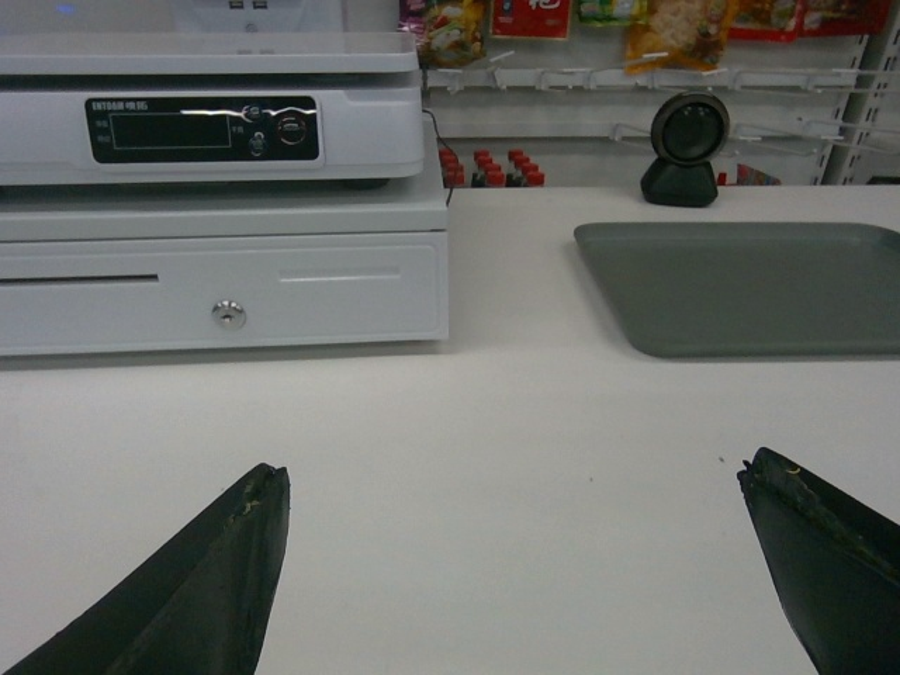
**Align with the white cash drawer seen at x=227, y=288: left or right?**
Left.

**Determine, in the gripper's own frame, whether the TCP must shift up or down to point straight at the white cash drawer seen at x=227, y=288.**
Down.

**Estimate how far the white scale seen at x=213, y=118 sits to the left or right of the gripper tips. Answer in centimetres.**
Left: 14.9cm.

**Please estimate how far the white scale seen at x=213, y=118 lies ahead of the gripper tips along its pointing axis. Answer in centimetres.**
27.6cm.

